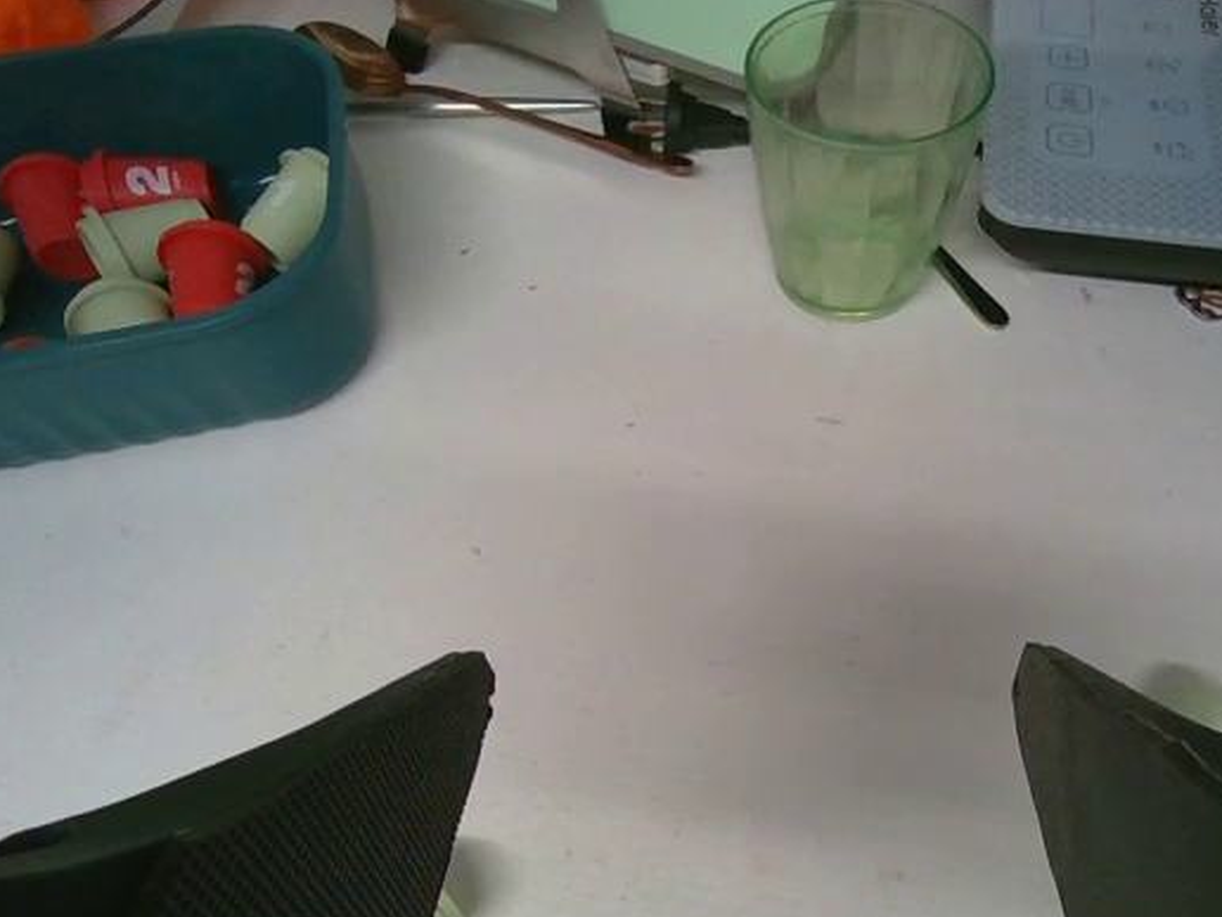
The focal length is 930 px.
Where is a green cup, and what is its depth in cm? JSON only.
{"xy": [870, 86], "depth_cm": 34.9}
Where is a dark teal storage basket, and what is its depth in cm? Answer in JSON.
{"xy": [233, 95], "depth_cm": 37.8}
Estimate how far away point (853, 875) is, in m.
0.267
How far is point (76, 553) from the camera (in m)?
0.322
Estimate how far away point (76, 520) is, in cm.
32.9
